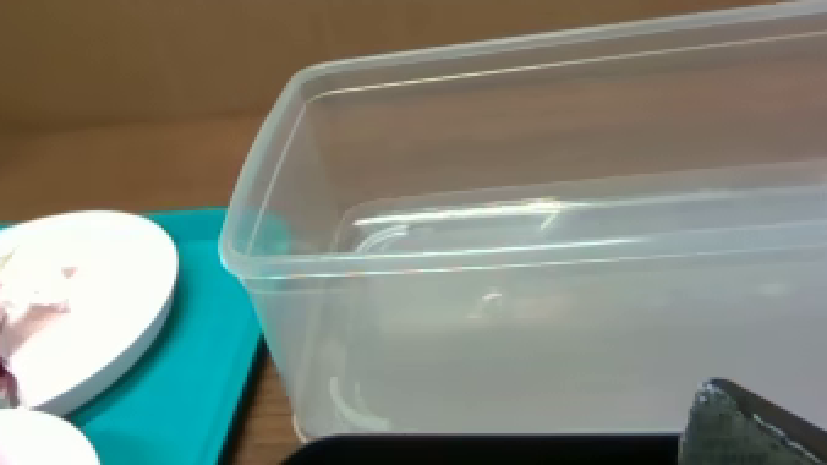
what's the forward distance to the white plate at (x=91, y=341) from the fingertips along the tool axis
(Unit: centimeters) 25.9 cm
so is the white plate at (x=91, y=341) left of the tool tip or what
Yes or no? yes
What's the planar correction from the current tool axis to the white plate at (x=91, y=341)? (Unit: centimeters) left 11.0 cm, down 20.3 cm
